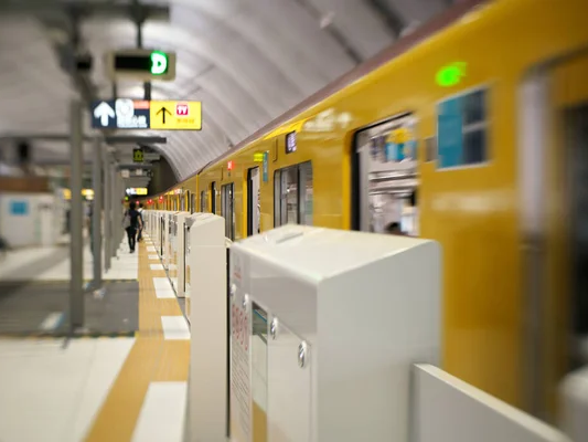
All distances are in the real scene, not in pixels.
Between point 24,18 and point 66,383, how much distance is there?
16.7 feet

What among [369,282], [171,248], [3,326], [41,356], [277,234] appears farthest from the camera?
[171,248]

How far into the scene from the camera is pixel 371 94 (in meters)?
3.23

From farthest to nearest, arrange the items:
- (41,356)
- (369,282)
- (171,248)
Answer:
1. (171,248)
2. (41,356)
3. (369,282)

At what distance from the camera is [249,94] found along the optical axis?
12359mm

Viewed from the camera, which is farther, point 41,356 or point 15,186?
point 41,356

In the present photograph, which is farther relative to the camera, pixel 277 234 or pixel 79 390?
pixel 79 390

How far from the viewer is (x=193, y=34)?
10498 mm

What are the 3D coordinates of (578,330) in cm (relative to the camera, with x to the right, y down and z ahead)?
(84, 32, 179)

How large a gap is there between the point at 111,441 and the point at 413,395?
3.15 metres

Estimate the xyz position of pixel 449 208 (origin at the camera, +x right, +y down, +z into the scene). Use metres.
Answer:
(0.59, -0.05, 2.32)

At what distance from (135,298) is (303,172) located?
5645 mm

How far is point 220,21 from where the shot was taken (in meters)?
9.54

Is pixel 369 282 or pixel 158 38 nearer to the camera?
pixel 369 282

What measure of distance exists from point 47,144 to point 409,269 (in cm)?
719

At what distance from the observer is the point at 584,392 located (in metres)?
0.67

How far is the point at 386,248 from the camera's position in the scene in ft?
4.36

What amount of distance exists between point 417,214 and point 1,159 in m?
2.39

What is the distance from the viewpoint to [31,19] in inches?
328

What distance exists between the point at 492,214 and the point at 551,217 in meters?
0.24

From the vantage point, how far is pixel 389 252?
4.16ft

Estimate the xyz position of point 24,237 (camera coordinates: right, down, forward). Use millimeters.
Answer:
(-1728, 103, 3887)

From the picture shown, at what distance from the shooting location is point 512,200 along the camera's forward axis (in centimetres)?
194
